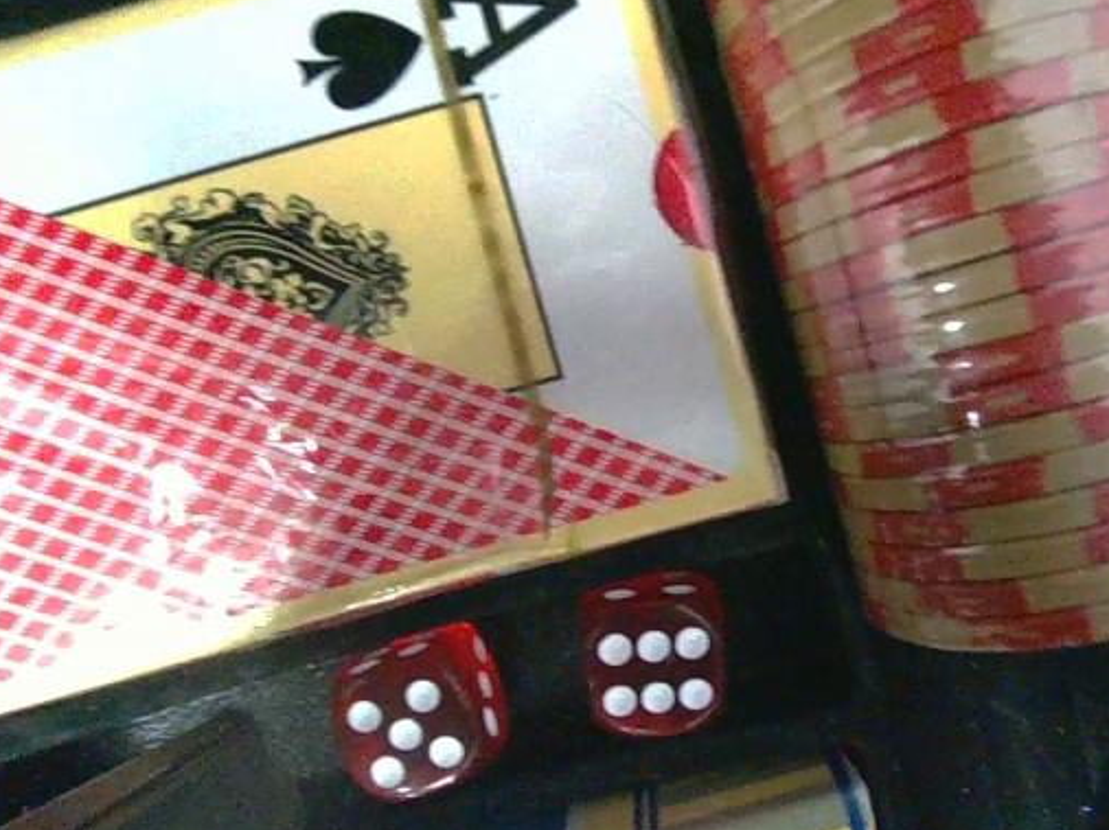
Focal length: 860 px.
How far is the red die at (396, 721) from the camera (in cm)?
9.4
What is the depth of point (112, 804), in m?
0.073
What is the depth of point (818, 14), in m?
0.071
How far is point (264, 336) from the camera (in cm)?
8.4
